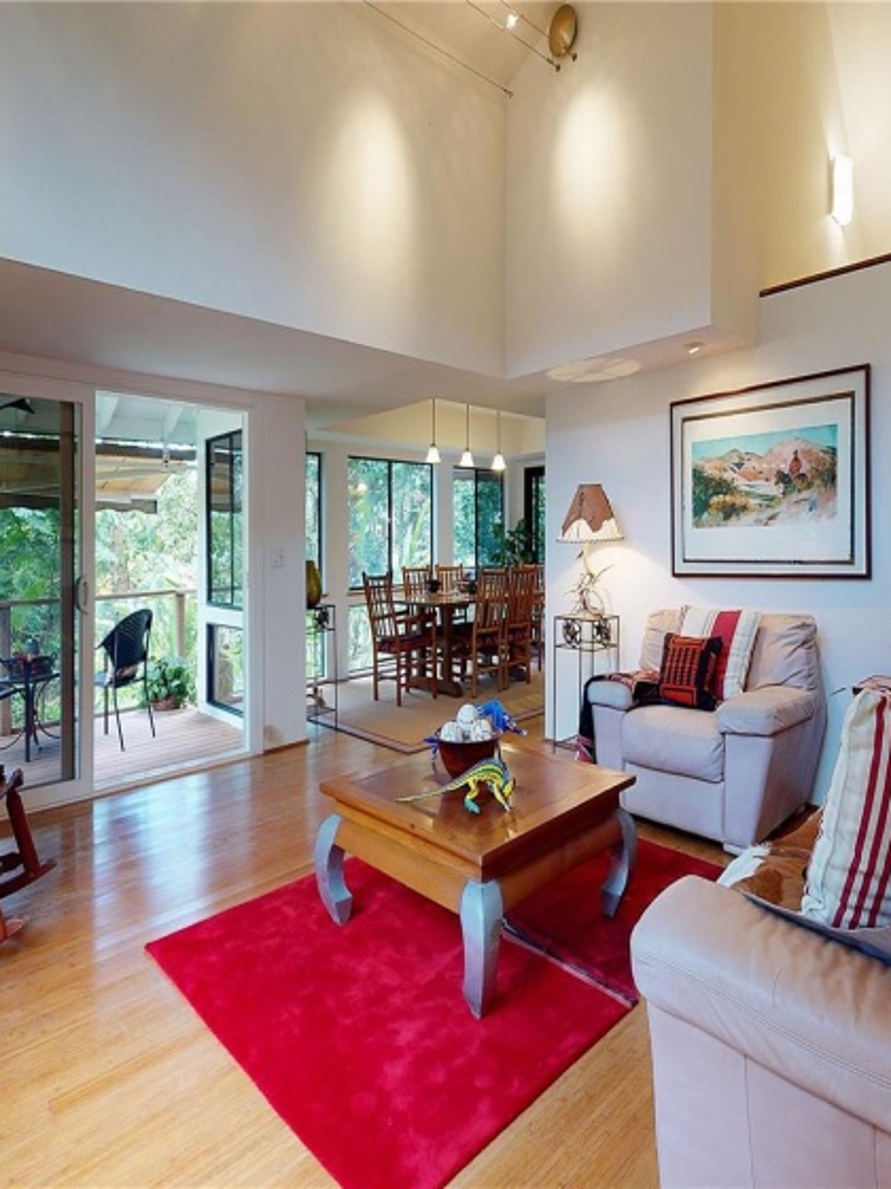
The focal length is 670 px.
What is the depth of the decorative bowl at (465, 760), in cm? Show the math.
Edge pixels: (435, 750), (497, 747)
Actual size: about 21.4 cm
Size in the image = sqrt((497 - 435)^2 + (750 - 747)^2) = 62 px
Depth = focal length * actual size / size in the image = 670 * 21.4 / 62 = 231.3 cm
